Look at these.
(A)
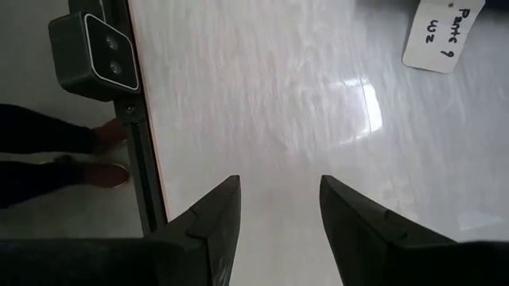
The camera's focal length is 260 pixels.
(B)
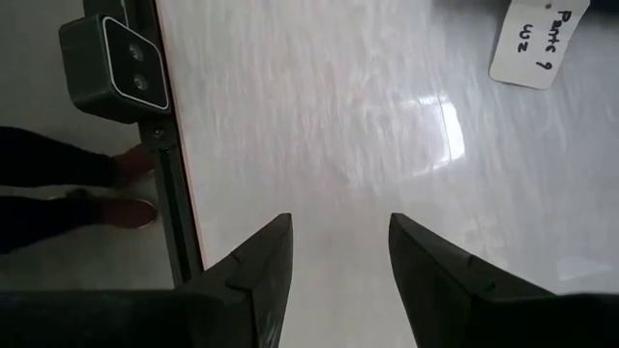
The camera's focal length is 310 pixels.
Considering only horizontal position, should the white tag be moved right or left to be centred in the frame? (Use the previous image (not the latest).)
left

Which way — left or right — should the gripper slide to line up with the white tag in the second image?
right

